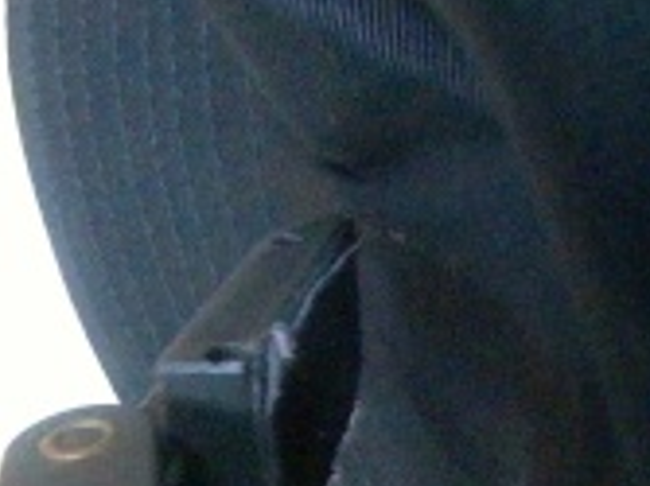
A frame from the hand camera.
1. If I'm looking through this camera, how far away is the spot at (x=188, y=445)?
Approximately 75 mm
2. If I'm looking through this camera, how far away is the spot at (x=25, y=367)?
Approximately 196 mm
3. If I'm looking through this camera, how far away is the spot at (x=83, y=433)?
Approximately 73 mm
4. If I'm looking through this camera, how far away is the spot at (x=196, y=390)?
Approximately 74 mm
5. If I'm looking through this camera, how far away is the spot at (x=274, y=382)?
Approximately 75 mm
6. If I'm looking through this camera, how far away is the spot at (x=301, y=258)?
Approximately 91 mm
